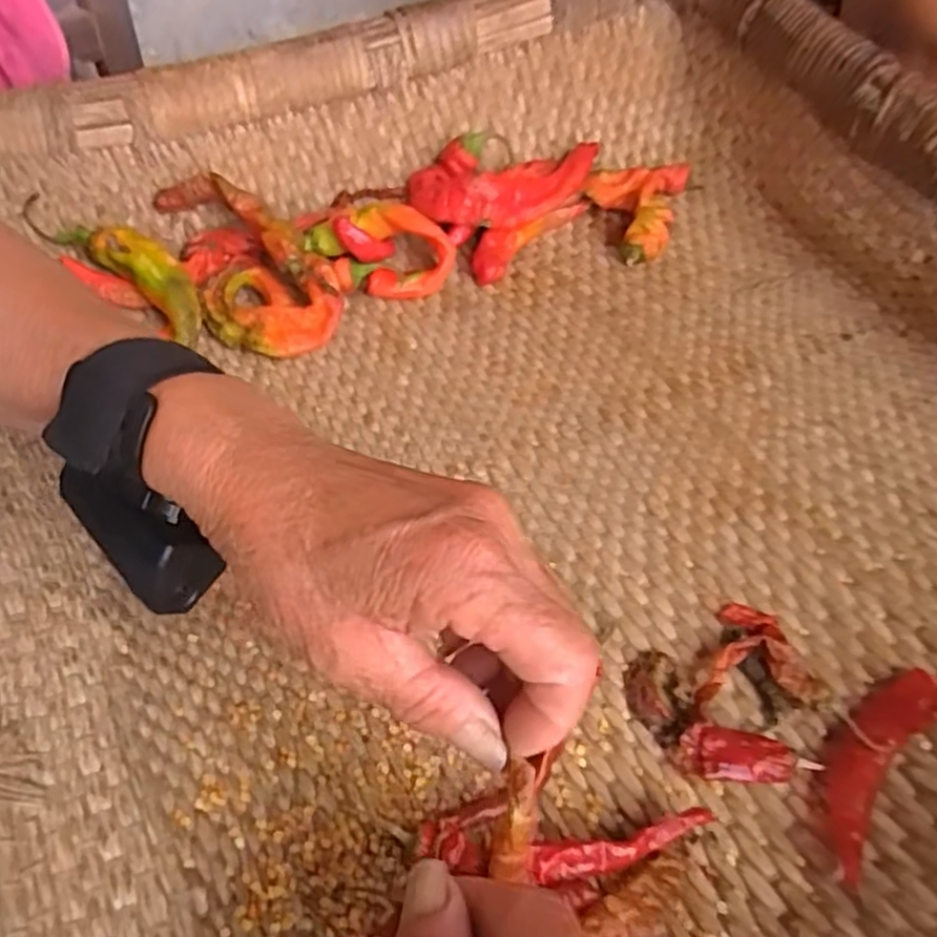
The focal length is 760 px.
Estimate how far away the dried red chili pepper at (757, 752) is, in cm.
30.4
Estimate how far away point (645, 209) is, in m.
0.51
